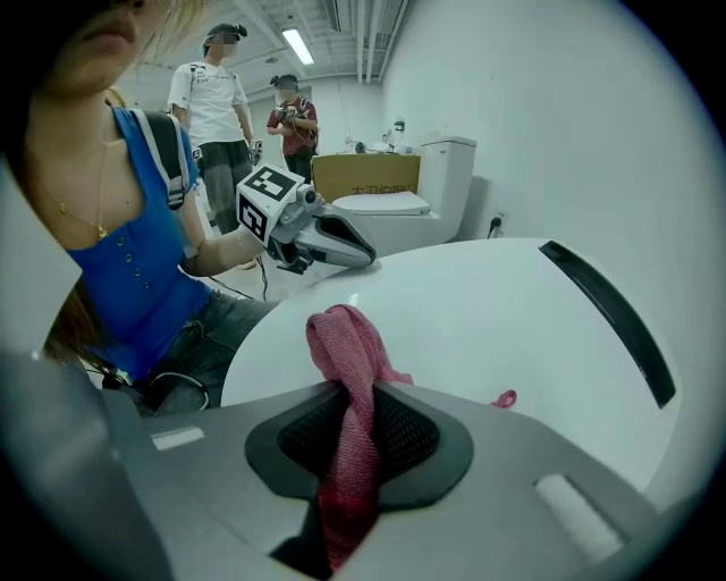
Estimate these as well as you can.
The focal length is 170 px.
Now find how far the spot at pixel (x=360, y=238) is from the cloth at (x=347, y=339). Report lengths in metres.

0.157

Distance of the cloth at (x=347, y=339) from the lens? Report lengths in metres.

0.108

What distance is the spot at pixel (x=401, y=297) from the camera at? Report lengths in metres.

0.188

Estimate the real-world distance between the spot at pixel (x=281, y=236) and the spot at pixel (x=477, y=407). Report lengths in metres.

0.241

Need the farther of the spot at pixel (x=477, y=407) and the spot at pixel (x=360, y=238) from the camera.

spot at pixel (x=360, y=238)

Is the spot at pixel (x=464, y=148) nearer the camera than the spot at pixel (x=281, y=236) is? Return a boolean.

False

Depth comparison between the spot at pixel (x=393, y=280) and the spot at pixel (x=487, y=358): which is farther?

spot at pixel (x=393, y=280)

